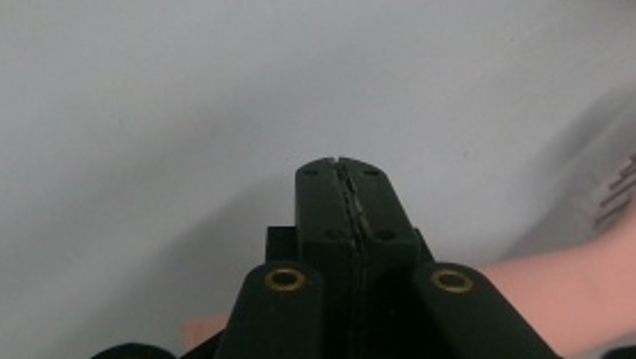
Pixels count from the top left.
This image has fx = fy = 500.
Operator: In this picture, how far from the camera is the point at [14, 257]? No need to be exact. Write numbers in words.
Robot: one hundred twenty-two millimetres
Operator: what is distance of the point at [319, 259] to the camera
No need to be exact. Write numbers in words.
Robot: eighty millimetres
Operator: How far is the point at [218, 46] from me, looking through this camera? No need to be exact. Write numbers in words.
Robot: one hundred fifty-seven millimetres
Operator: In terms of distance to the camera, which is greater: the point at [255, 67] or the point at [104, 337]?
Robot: the point at [255, 67]
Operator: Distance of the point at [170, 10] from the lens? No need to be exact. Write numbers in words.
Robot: one hundred sixty-three millimetres
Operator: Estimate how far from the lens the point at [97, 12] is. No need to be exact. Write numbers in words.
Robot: one hundred sixty millimetres
